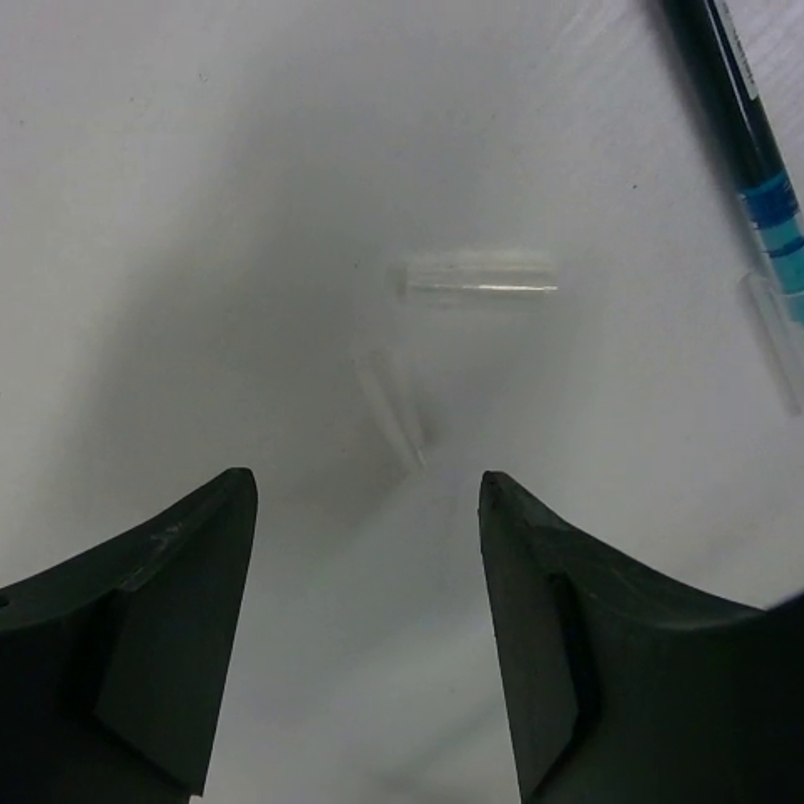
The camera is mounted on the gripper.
Looking down from my wrist, is the blue pen off to my left? No
Project the fingertip-to-blue pen vector onto the approach axis: how long is it? Reply in plain English. Moving straight along its axis, the tool tip reaches the level of the blue pen after 2.7 centimeters.
